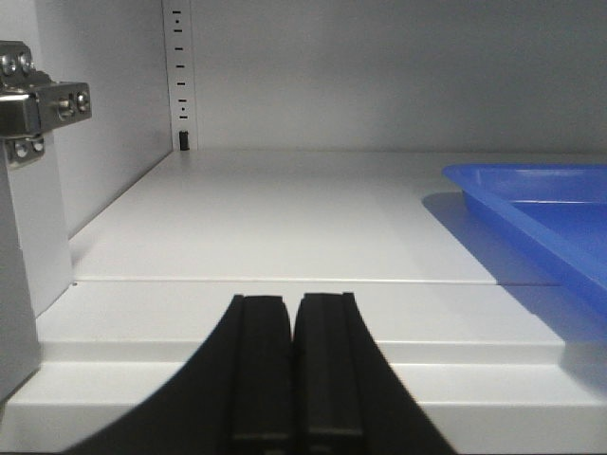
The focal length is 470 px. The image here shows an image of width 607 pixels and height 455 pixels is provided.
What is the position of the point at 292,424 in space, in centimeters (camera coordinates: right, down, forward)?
(0.0, 3.2, 7.0)

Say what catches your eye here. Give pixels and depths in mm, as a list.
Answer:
- tray (531, 203): 357 mm
- metal door hinge (33, 108): 179 mm

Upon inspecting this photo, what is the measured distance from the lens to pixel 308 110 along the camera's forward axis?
55.9cm

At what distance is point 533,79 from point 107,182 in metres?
0.488

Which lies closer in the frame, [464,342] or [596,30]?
[464,342]

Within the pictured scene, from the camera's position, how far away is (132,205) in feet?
1.202

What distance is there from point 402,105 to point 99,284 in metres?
0.425

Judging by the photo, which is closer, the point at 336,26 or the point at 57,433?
the point at 57,433

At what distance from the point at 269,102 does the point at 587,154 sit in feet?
1.253

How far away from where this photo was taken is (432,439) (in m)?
0.065

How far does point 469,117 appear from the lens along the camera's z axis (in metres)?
0.567

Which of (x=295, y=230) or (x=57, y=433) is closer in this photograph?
(x=57, y=433)

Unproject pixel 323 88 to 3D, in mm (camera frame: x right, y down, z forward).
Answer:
(38, -141, 552)

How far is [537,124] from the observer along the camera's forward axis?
572 millimetres

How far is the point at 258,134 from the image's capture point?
0.565m

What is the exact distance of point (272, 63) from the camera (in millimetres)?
542

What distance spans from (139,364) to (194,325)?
0.027 metres

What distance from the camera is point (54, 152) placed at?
0.755 ft
